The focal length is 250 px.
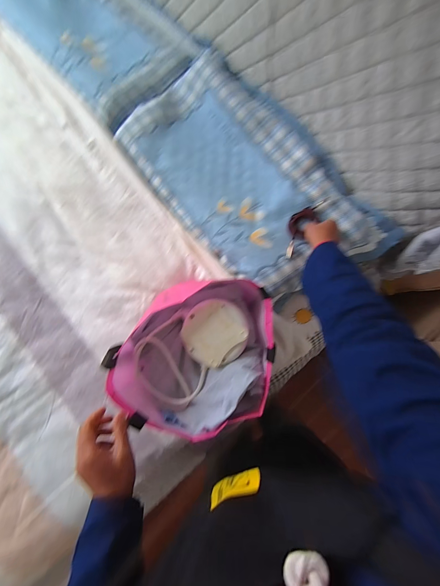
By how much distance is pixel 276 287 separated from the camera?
1.841 feet

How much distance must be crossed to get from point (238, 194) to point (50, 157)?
53.3cm

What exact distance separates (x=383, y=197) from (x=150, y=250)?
567 mm

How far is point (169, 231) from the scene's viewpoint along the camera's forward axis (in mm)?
661

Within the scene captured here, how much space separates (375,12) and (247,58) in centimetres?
28.9

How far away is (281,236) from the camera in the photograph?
0.587 m

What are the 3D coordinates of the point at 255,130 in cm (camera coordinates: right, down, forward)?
(8.8, -40.3, 62.4)

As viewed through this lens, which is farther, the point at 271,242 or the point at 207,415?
the point at 271,242

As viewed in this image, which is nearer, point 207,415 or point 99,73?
point 207,415

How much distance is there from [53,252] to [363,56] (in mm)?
799

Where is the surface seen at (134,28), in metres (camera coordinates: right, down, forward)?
(-0.237, -0.735, 0.697)

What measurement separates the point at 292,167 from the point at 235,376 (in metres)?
0.502

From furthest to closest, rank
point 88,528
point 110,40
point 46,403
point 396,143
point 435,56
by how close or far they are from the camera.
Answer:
1. point 110,40
2. point 46,403
3. point 396,143
4. point 435,56
5. point 88,528

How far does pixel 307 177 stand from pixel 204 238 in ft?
0.931

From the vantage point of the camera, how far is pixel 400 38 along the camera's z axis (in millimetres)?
394

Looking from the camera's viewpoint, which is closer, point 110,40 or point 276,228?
point 276,228

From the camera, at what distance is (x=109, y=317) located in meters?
0.650

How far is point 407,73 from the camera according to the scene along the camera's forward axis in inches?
16.40

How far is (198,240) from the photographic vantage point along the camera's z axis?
2.039 ft

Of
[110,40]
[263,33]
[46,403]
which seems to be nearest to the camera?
[263,33]

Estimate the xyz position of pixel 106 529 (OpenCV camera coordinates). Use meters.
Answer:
(-0.142, 0.296, 0.315)

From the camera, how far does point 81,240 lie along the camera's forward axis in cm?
68.3

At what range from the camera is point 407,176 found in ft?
1.654
